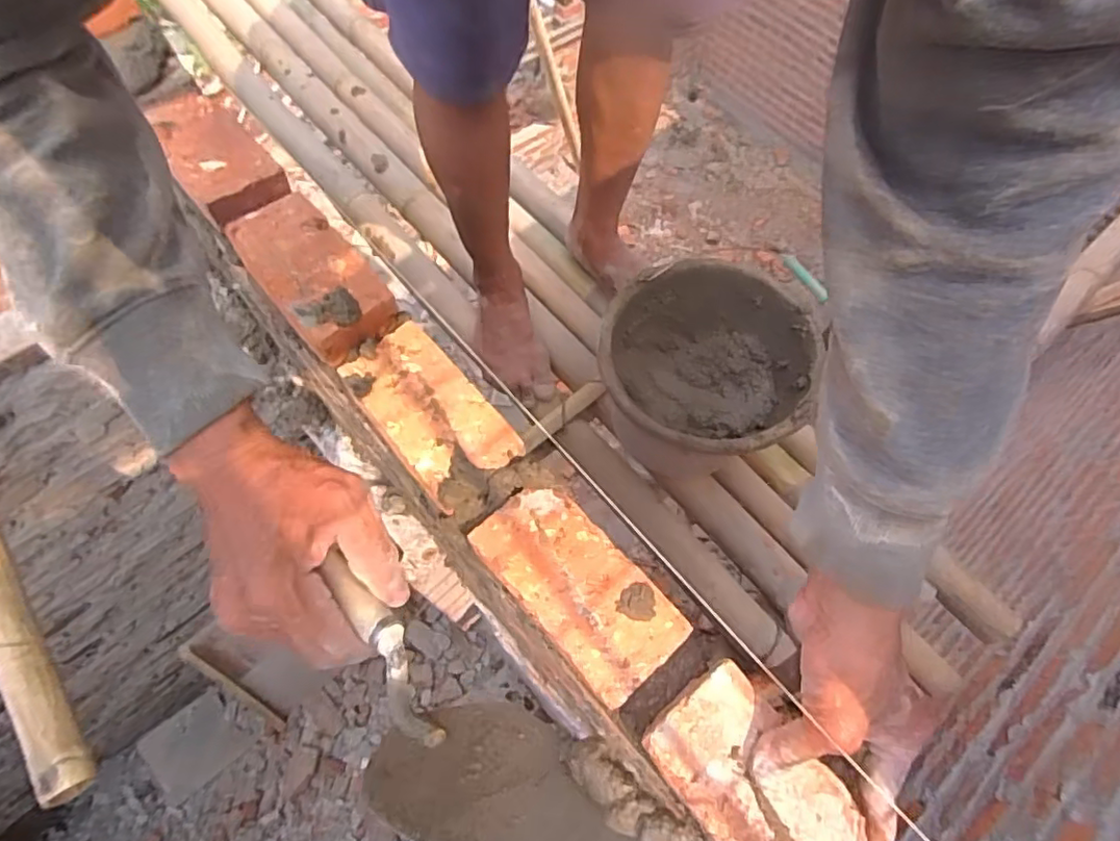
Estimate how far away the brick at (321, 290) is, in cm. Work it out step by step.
Endpoints: (263, 207), (372, 339)
Real span ~ 15.3 cm
Span in the image = sqrt((372 - 263)**2 + (339 - 207)**2) = 171 px
Focal length ~ 620 px
Depth = focal length * real span / span in the image = 620 * 15.3 / 171 = 55.5 cm
